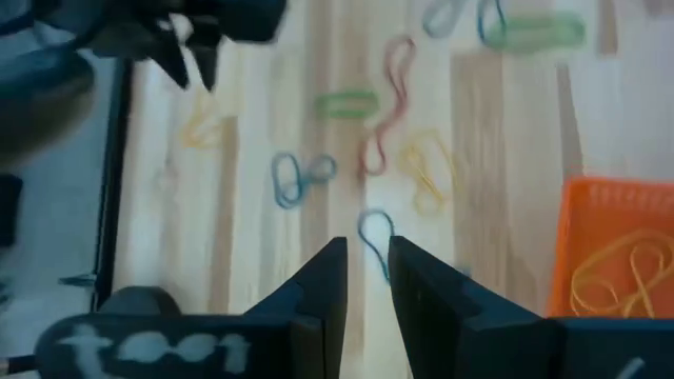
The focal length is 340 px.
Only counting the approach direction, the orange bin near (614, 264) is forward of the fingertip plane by 13.3 centimeters.
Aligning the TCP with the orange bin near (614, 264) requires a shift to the right.
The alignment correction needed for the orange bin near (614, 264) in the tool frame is 20.5 centimeters right and 8.8 centimeters down.
